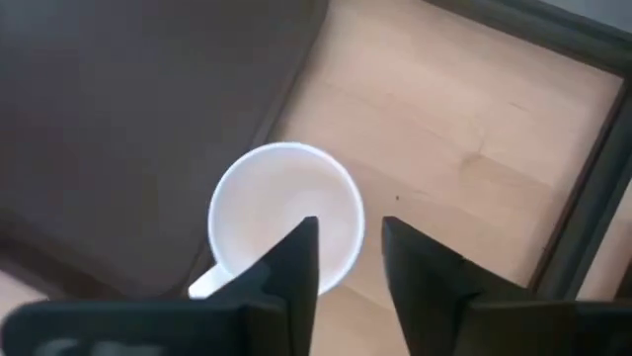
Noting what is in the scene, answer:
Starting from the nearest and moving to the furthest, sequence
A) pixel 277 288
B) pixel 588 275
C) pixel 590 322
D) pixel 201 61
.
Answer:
pixel 590 322 < pixel 277 288 < pixel 588 275 < pixel 201 61

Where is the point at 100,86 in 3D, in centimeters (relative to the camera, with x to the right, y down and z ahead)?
(-19.3, -8.1, 28.7)

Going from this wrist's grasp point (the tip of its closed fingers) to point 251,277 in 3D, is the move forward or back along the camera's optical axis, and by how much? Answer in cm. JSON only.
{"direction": "back", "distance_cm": 4.5}

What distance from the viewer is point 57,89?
0.291 m

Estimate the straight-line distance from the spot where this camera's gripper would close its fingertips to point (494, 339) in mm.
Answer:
63

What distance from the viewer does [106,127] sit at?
28.3 centimetres

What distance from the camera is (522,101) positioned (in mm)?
248

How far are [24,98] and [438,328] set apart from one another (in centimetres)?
38.5

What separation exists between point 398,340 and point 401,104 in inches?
7.23

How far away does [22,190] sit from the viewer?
0.936 feet

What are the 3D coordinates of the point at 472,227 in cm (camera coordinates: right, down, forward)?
(12.1, 3.9, 24.4)

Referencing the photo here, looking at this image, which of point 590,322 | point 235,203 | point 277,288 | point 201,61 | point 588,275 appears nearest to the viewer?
point 590,322

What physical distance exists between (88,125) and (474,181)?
332 mm

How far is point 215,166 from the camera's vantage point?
10.58 inches

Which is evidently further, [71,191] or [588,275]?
[71,191]

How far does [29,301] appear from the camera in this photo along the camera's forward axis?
0.277 meters

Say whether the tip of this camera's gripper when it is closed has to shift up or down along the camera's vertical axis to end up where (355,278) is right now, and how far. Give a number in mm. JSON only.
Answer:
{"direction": "down", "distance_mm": 61}

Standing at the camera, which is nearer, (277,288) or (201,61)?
(277,288)

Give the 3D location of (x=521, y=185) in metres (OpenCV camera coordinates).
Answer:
(0.158, 0.007, 0.243)

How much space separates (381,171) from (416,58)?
0.317ft

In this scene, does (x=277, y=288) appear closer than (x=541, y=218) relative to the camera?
Yes

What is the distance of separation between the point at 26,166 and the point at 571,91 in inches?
18.26

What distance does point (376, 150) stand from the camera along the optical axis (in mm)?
258

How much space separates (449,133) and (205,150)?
0.200 metres

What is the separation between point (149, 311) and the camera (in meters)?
0.035

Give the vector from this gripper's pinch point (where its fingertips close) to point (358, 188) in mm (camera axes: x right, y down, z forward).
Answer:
(25, -9, 147)

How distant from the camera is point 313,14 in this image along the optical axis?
24.7 cm
